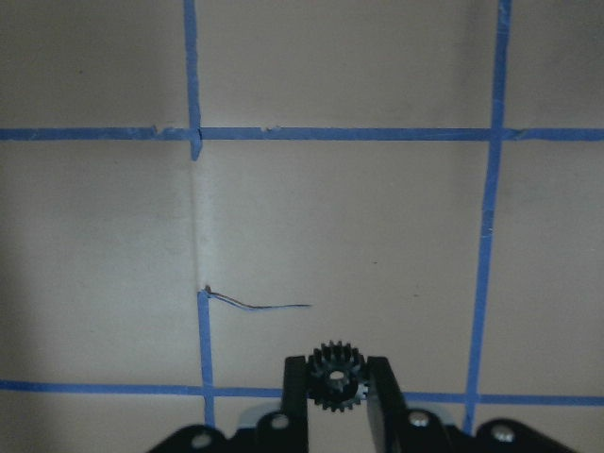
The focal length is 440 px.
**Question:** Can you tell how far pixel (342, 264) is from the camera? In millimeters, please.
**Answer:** Estimated at 387 mm.

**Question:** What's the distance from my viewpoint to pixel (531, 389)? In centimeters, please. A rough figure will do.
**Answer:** I'd say 41 cm.

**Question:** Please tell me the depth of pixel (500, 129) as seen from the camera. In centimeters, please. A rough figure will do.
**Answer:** Its depth is about 36 cm.

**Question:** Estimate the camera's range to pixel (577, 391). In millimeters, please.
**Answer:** Looks like 404 mm.

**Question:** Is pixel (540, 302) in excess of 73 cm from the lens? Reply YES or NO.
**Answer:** NO

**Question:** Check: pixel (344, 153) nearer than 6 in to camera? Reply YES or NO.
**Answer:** NO

